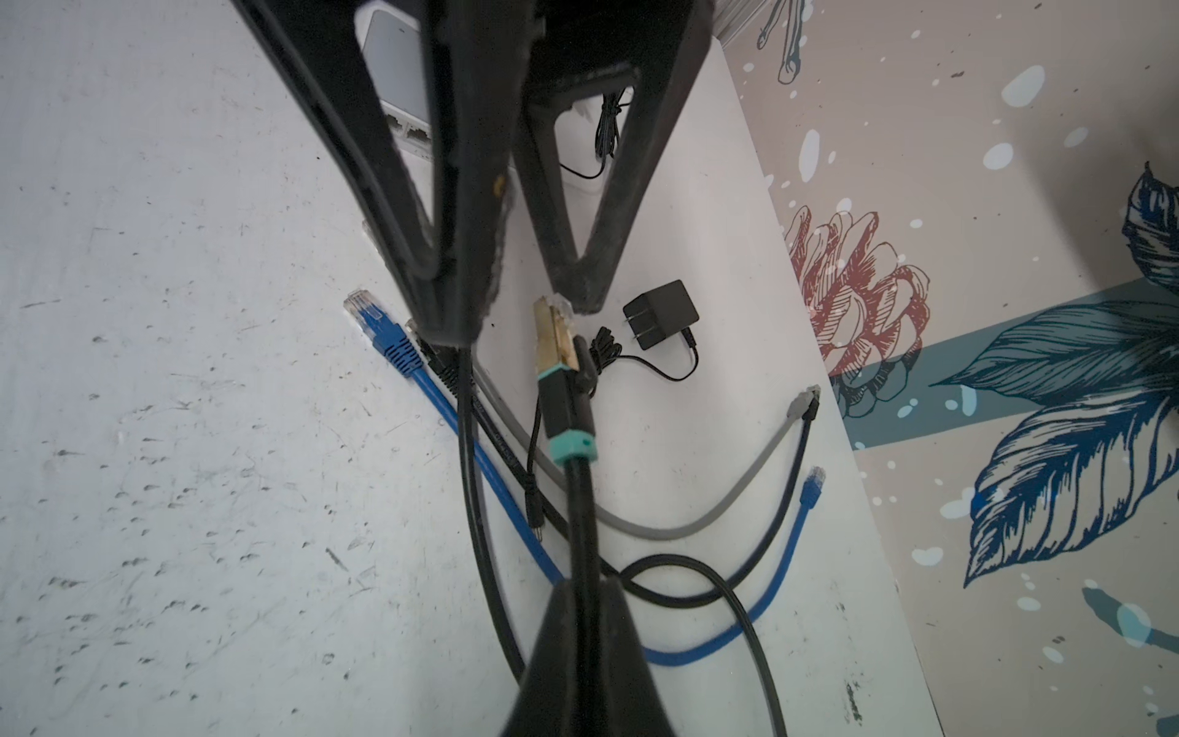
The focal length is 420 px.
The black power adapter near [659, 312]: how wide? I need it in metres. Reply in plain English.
Around 0.03 metres, I'd say.

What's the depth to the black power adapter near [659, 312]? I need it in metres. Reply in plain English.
Around 0.30 metres.

